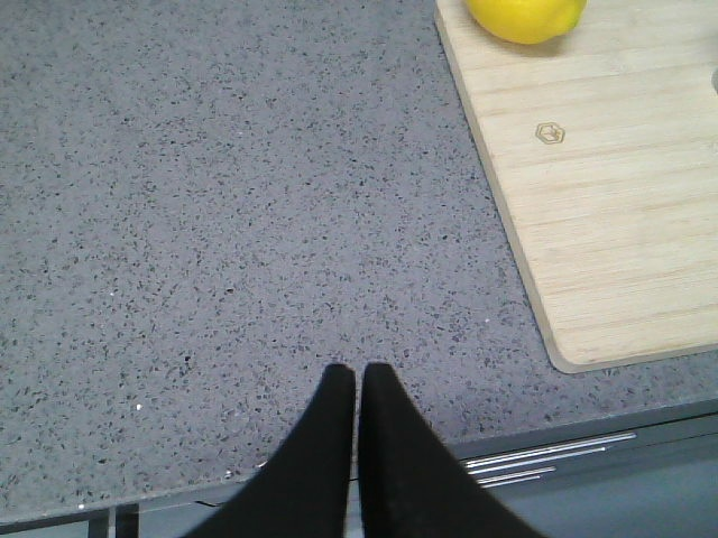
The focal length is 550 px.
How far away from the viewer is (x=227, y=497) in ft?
0.864

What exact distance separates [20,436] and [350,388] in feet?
0.810

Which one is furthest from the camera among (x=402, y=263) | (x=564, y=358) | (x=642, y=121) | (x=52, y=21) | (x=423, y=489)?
(x=52, y=21)

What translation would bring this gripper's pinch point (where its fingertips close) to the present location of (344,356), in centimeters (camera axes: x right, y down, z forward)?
(-0.7, 2.5, 17.4)

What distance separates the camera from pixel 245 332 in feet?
0.975

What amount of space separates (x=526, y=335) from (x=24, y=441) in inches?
10.13

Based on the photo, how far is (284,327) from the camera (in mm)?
298

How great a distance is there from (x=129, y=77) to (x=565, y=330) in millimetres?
328

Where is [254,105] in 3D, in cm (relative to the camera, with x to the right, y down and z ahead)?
(-7.2, -9.6, 37.6)

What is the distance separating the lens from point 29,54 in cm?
40.2

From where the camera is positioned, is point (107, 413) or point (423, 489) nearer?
point (423, 489)

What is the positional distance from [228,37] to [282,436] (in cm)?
28.8

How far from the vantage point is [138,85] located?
386mm

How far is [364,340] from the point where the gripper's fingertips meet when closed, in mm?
179

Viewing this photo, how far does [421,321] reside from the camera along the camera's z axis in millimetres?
299

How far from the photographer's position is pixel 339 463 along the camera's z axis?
0.078 metres

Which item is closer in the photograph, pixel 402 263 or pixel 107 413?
pixel 107 413

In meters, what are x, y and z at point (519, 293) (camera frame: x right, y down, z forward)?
(0.089, 0.026, 0.307)

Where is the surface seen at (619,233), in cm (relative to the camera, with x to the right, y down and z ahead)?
(14.2, -0.7, 30.4)

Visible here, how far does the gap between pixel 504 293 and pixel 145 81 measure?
11.06 inches

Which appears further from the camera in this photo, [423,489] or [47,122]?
[47,122]

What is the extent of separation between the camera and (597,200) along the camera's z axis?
0.314m

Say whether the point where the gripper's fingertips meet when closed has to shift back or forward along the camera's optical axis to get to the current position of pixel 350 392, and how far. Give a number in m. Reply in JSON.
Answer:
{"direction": "back", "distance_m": 0.017}

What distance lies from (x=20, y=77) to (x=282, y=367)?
0.937 feet

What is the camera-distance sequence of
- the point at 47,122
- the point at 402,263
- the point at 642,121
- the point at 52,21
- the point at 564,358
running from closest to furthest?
the point at 564,358, the point at 402,263, the point at 642,121, the point at 47,122, the point at 52,21

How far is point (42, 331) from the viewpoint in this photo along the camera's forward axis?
0.983 ft

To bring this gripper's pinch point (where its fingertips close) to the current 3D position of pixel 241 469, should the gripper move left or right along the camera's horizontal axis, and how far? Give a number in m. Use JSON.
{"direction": "left", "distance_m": 0.056}
